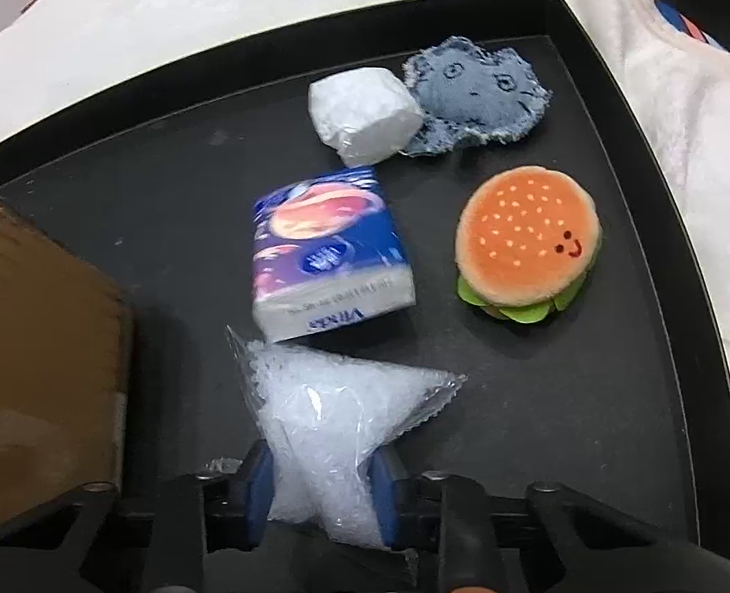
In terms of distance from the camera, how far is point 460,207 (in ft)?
0.71

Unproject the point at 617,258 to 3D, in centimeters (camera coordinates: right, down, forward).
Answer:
(10.4, -1.7, 19.2)

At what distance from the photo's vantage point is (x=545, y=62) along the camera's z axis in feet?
0.79

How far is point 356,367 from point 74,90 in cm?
36.4

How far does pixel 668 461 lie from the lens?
6.18 inches

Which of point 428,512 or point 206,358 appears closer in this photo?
point 428,512

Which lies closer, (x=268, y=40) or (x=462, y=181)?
(x=462, y=181)

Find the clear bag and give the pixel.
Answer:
[331, 418]

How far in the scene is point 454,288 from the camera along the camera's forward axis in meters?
0.20

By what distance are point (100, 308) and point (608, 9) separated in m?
0.30

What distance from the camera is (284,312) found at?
17.0 centimetres

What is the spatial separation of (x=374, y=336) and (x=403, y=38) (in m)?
0.17

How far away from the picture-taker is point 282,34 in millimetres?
244

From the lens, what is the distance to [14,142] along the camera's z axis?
27.4 cm

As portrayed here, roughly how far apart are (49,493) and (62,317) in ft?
0.21

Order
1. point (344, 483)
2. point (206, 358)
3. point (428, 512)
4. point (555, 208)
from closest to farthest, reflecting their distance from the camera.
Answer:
point (428, 512)
point (344, 483)
point (555, 208)
point (206, 358)

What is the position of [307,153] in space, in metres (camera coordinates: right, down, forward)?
(-0.028, -0.070, 0.243)

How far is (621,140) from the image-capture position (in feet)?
0.64
